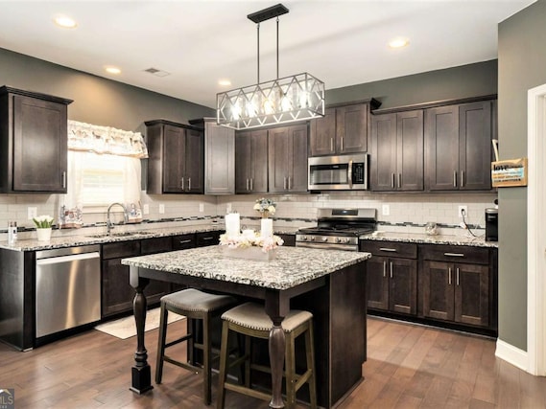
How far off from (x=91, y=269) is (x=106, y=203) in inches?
42.1

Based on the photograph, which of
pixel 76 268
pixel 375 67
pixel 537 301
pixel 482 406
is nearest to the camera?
pixel 482 406

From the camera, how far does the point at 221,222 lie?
630cm

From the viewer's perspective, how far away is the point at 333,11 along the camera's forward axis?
9.93ft

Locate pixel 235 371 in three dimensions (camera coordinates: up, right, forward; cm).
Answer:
(-123, -28, 280)

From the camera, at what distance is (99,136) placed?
4.49m

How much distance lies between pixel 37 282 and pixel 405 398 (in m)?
3.14

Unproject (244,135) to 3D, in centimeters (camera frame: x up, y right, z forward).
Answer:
(104, -44, 573)

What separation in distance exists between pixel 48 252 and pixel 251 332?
2280 mm

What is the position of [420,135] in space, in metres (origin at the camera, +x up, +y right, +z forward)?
(0.77, 1.64, 4.33)

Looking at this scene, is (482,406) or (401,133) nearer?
(482,406)

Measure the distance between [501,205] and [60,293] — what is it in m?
4.01

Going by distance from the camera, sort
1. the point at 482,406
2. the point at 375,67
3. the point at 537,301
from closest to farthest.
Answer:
the point at 482,406
the point at 537,301
the point at 375,67

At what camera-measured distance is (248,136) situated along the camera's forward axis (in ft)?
18.7

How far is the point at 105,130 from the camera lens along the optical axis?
454cm

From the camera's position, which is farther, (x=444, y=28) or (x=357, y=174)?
(x=357, y=174)

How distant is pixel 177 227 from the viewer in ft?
18.1

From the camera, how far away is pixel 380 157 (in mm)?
4574

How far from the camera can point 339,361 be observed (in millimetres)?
2503

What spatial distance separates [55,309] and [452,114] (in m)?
4.43

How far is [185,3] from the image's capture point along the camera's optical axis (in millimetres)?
2897

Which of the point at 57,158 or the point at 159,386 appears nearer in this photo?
the point at 159,386

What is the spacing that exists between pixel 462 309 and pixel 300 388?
2.12m
